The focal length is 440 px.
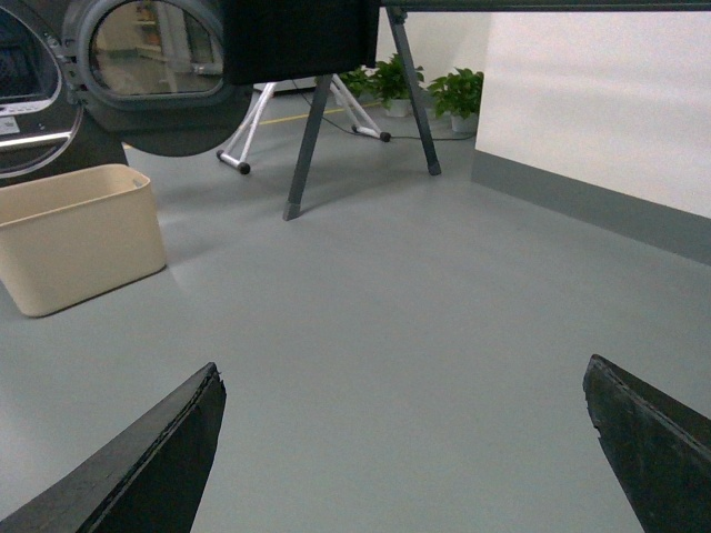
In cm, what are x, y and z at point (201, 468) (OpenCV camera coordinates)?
(-3.1, 3.9, 8.8)

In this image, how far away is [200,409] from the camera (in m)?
0.09

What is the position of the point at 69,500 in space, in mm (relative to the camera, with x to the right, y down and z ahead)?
(-41, 32, 62)

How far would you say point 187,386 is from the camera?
0.283 ft

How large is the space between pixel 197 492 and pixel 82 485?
0.03 meters

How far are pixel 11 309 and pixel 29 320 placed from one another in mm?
75

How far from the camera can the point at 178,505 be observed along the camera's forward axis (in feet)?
0.26

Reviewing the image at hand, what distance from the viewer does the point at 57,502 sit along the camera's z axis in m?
0.06

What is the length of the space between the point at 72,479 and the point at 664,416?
0.318 ft

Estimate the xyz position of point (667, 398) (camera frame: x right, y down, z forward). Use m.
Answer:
(0.059, 0.024, 0.083)

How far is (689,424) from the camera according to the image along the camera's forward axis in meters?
0.07

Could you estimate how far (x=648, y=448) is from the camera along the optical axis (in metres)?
0.08

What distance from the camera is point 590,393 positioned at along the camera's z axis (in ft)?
0.32

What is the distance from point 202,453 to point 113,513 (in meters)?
0.03

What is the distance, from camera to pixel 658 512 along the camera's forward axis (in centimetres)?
7.9

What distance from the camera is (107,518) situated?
2.42 inches
